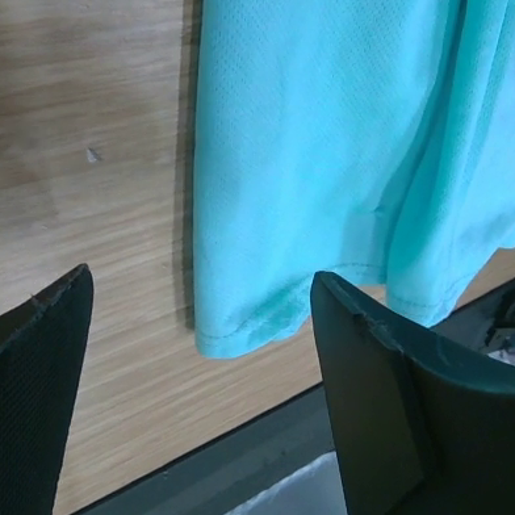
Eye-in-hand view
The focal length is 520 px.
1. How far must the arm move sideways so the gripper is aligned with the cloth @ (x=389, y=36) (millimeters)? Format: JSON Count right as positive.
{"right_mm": 61}
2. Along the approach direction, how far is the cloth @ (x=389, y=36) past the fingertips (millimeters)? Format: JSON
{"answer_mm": 72}
